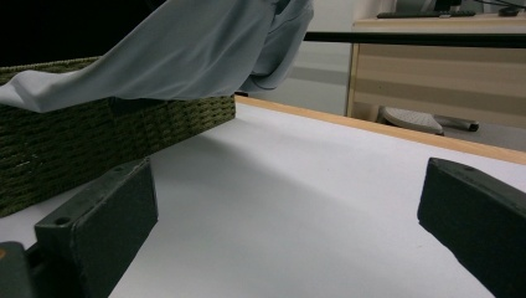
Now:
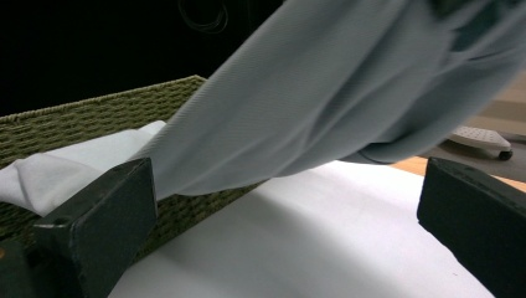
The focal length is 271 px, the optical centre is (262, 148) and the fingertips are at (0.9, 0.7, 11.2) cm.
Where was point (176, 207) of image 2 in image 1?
[135, 136]
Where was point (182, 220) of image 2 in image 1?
[140, 148]
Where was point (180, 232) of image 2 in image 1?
[139, 157]
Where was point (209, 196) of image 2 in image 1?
[161, 132]
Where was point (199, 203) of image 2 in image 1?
[153, 136]
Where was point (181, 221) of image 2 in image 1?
[139, 149]
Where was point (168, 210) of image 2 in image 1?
[128, 136]
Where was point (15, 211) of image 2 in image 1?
[13, 115]
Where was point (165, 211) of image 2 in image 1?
[125, 137]
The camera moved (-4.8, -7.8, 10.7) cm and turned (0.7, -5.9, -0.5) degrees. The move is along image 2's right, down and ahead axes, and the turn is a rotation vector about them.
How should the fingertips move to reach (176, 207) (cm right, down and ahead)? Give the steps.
In image 1: (135, 136)
Lens distortion: small
With the camera's turn undone = (135, 136) rotated by (-0.7, 5.9, 0.5) degrees = (168, 139)
Shift in y = 139 − 207 = -68 px
Pixels from centre = 139 − 148 = -9 px
Depth = (focal length × move down − pixels from centre × move ahead) / shift = (271 × (-7.8) − (-9) × 10.7) / (-68) = (-2113.8 − (-96.3)) / (-68) = -2017.5 / (-68) = 29.7 cm
Right of the camera = (x − centre x) × depth / focal length = (176 − 262) × 29.7 / 271 = -9.4 cm
Down from the camera = (y − centre y) × depth / focal length = (207 − 148) × 29.7 / 271 = 6.5 cm
From the fingertips = (right, down, depth) − fingertips = (-9.4, 6.5, 29.7) − (0.9, 0.7, 11.2) = (-10.3, 5.8, 18.5) cm
If I closed now, would that point be between the fingertips? no
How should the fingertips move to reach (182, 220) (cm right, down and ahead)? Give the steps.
In image 1: (140, 148)
Lens distortion: small
With the camera's turn undone = (140, 148) rotated by (-0.7, 5.9, 0.5) degrees = (172, 150)
Shift in y = 150 − 220 = -70 px
Pixels from centre = 150 − 148 = 2 px
Depth = (focal length × move down − pixels from centre × move ahead) / shift = (271 × (-7.8) − 2 × 10.7) / (-70) = (-2113.8 − 21.4) / (-70) = -2135.2 / (-70) = 30.5 cm
Right of the camera = (x − centre x) × depth / focal length = (182 − 262) × 30.5 / 271 = -9.0 cm
Down from the camera = (y − centre y) × depth / focal length = (220 − 148) × 30.5 / 271 = 8.1 cm
From the fingertips = (right, down, depth) − fingertips = (-9.0, 8.1, 30.5) − (0.9, 0.7, 11.2) = (-9.9, 7.4, 19.3) cm
If I closed now, would that point be between the fingertips? no
